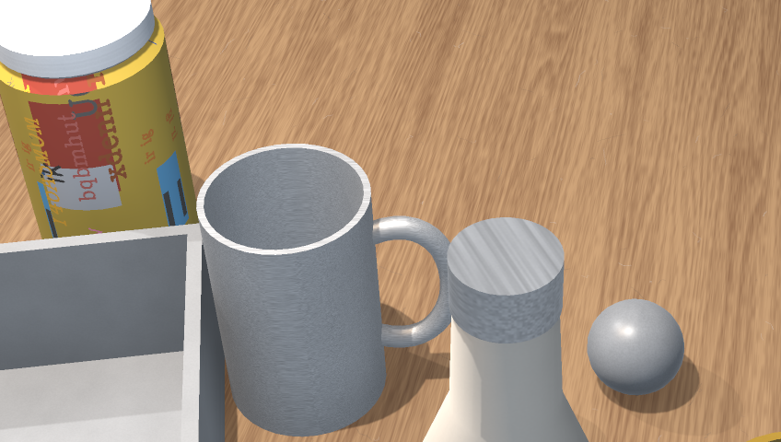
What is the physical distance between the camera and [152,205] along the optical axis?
2.118 feet

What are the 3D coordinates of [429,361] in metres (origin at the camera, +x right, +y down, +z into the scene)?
(0.018, 0.066, 0.643)

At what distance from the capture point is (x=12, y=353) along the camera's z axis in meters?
0.64

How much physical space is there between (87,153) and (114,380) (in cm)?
10.9

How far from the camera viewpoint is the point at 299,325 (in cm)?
56.8

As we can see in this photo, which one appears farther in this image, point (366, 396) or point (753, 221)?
point (753, 221)

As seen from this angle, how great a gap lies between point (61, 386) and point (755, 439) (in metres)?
0.33

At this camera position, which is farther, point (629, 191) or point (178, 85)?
point (178, 85)

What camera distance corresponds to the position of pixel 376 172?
2.476 feet

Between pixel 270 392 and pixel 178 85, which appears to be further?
pixel 178 85

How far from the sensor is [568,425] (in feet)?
1.27

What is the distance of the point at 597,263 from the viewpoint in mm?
688

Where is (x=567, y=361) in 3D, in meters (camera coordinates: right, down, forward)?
(0.082, 0.065, 0.639)

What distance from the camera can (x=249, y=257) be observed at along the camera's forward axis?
1.791ft

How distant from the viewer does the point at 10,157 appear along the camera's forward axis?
78.4 centimetres

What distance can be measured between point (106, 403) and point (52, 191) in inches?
3.96

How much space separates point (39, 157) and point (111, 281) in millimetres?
65
